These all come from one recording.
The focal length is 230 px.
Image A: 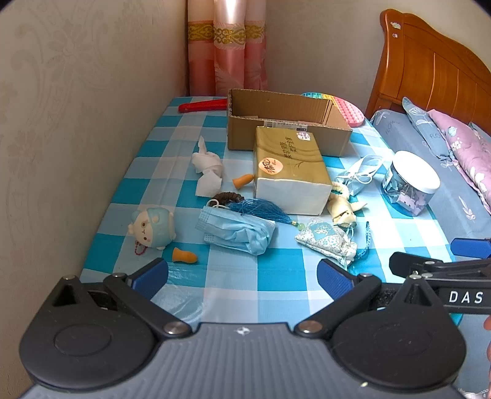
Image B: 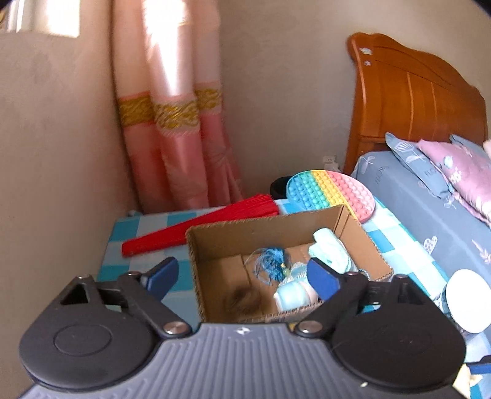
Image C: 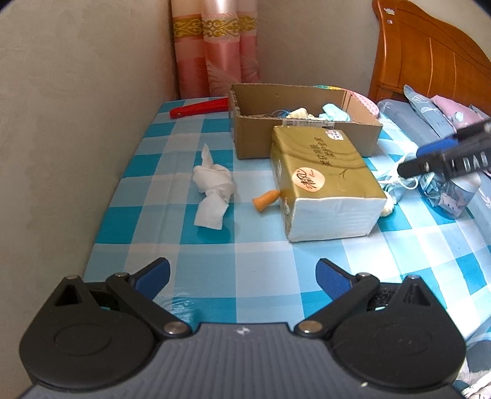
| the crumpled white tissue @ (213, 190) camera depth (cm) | 24 |
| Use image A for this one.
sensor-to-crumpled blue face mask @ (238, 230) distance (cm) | 25 |
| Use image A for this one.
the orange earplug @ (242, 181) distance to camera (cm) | 32 |
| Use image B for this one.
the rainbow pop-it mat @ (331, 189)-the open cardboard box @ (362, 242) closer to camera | open cardboard box |
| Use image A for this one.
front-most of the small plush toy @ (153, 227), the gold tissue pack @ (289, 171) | small plush toy |
